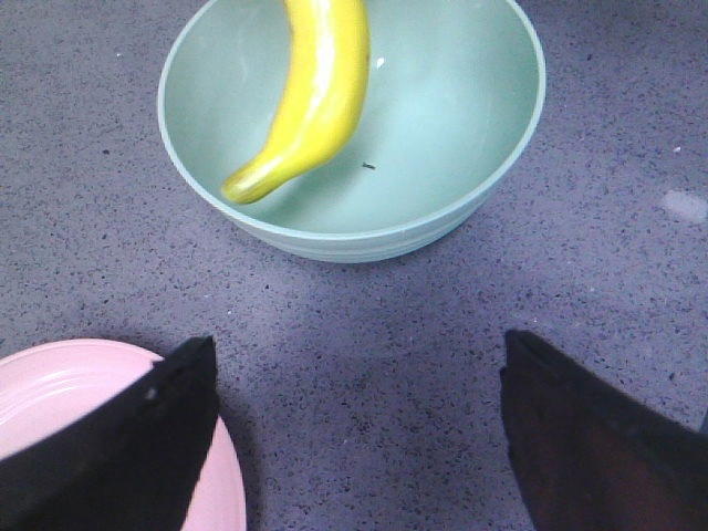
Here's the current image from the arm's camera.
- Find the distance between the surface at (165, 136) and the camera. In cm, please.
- 25.8 centimetres
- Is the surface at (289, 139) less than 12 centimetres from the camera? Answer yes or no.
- No
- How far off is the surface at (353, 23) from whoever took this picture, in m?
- 0.251 metres
